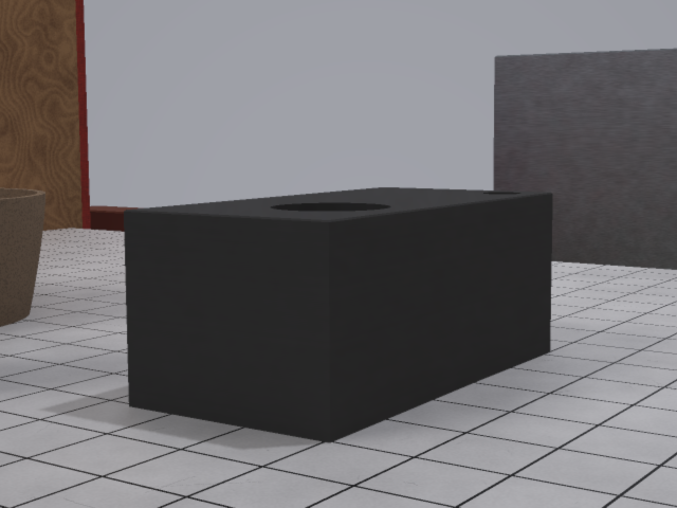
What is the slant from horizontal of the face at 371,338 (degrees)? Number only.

90

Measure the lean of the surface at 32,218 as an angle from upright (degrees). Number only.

7

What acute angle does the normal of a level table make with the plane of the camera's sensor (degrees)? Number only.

6

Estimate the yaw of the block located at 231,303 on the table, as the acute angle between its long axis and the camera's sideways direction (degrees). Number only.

56

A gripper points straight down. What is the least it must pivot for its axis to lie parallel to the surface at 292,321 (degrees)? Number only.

0

